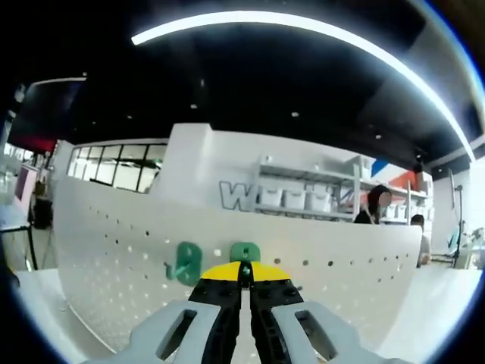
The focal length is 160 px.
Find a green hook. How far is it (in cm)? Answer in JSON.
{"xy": [245, 252], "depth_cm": 12.4}
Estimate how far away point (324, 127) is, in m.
2.292
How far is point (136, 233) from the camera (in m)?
0.138
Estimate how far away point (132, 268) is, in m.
0.132
